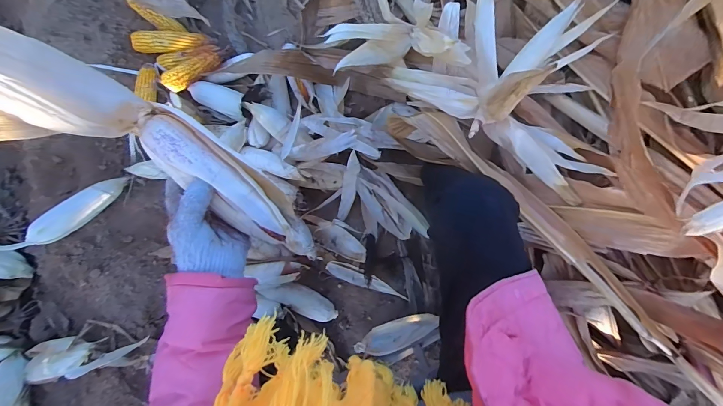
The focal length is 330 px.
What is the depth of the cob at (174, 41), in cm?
85.6
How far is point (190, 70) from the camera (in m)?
0.81
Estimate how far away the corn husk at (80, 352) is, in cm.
69.0
